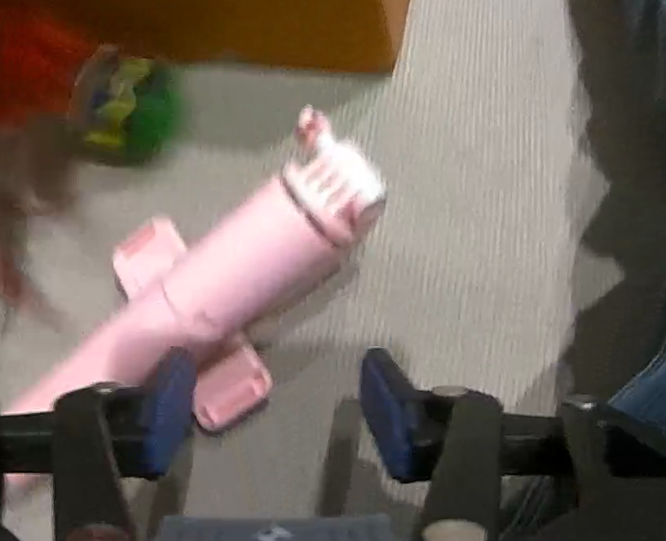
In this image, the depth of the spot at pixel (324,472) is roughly 180 millimeters.
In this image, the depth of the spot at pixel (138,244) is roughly 205 millimeters.
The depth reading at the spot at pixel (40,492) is 194 millimeters.
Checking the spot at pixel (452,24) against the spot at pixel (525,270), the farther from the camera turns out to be the spot at pixel (452,24).
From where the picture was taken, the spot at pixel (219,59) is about 235 millimeters away.
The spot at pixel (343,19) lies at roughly 194 millimeters from the camera.
